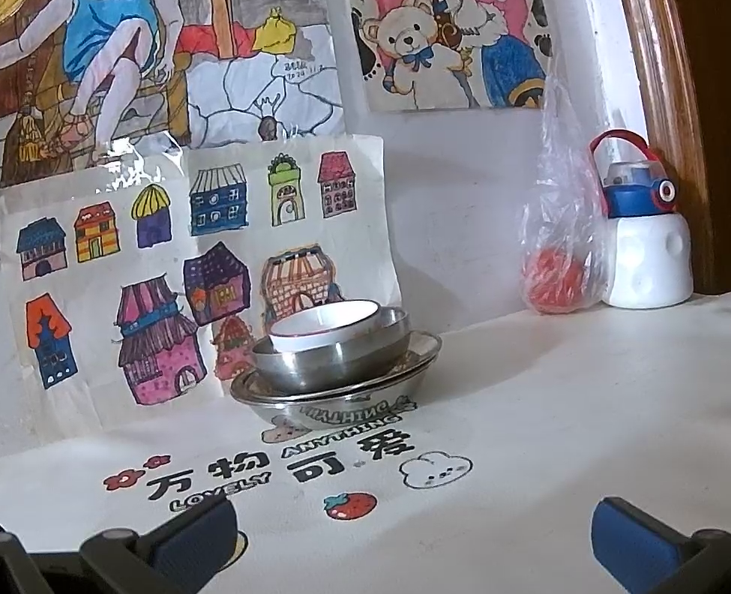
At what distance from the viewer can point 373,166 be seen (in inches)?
21.28

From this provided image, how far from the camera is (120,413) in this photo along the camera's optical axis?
467mm

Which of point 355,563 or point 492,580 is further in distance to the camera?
point 355,563

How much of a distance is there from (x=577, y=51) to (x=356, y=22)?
303 mm

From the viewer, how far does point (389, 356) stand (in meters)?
0.39

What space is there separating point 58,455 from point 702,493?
46.9 centimetres

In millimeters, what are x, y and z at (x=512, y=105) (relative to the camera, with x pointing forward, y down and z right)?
(603, -226, 165)

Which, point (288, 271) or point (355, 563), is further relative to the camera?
point (288, 271)

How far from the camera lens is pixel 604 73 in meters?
0.65

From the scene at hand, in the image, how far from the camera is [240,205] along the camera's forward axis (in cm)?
50.0

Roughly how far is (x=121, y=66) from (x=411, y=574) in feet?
1.54

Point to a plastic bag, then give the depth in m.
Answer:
(559,250), 0.534 m

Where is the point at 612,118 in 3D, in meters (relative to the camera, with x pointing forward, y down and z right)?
(0.655, -0.245, 0.318)

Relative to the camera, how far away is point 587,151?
1.753ft

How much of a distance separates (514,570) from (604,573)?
0.04 m

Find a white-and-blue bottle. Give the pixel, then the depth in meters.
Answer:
(642, 235), 0.514 meters

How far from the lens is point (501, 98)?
1.958 ft

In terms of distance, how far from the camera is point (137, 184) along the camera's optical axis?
1.511ft

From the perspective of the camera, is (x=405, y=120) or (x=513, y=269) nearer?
(x=405, y=120)
